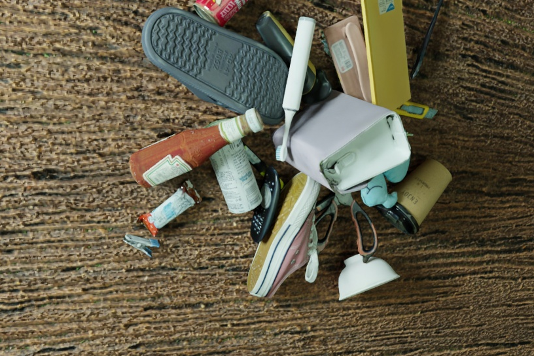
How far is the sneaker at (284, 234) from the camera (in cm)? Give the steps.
Opposite edges: (315, 180), (261, 297)
Actual size across the view ~ 21.6 cm
Size in the image = sqrt((315 - 261)**2 + (297 - 180)**2) = 129 px
Focal length ~ 600 px
Depth = focal length * actual size / size in the image = 600 * 21.6 / 129 = 100.5 cm
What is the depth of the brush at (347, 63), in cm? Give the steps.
Opposite edges: (348, 17), (369, 102)
Actual size across the view ~ 14.3 cm
Size in the image = sqrt((369 - 348)**2 + (102 - 17)**2) = 88 px
Depth = focal length * actual size / size in the image = 600 * 14.3 / 88 = 97.5 cm
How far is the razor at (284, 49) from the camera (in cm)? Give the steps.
Opposite edges: (264, 12), (322, 100)
Actual size across the view ~ 16.8 cm
Size in the image = sqrt((322 - 264)**2 + (100 - 12)**2) = 105 px
Depth = focal length * actual size / size in the image = 600 * 16.8 / 105 = 96.0 cm
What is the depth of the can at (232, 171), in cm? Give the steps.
Opposite edges: (224, 146), (248, 211)
Actual size across the view ~ 11.1 cm
Size in the image = sqrt((248 - 224)**2 + (211 - 146)**2) = 69 px
Depth = focal length * actual size / size in the image = 600 * 11.1 / 69 = 96.5 cm
